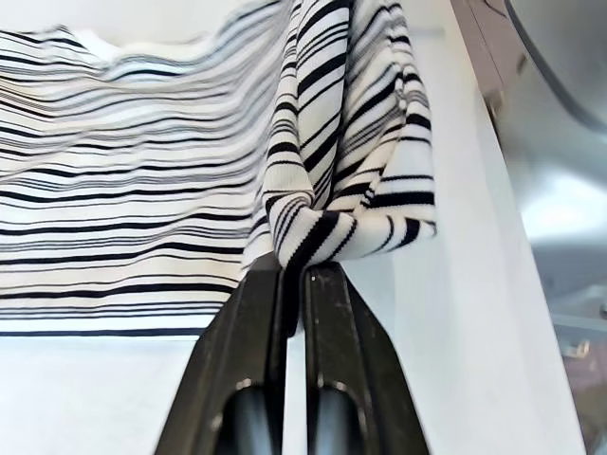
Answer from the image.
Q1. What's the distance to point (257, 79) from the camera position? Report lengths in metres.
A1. 0.193 m

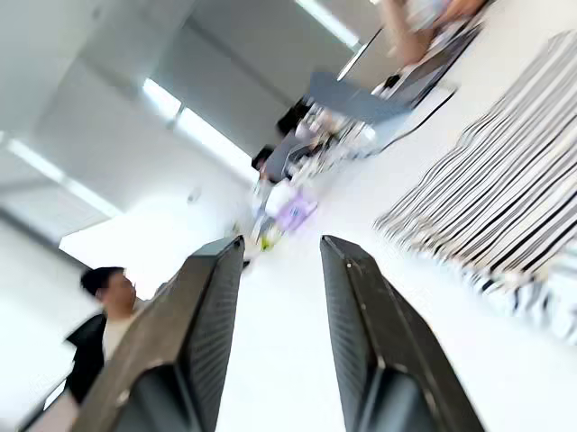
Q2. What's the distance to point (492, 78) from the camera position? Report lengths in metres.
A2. 0.381 m

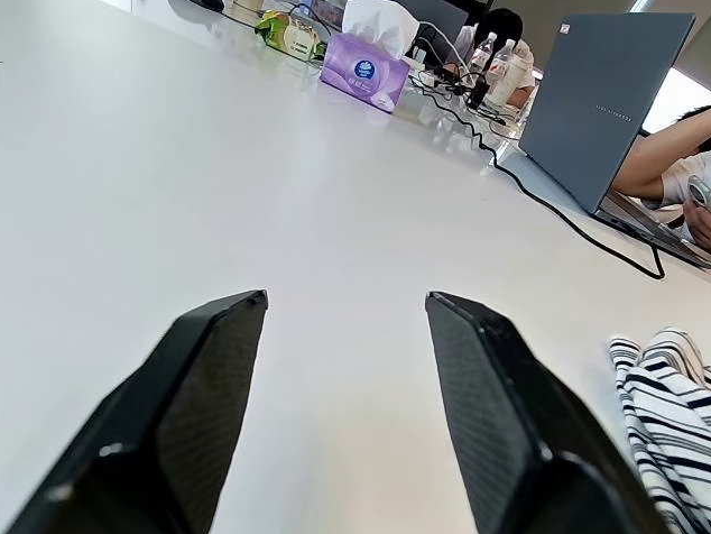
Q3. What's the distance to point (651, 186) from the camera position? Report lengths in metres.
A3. 0.821 m

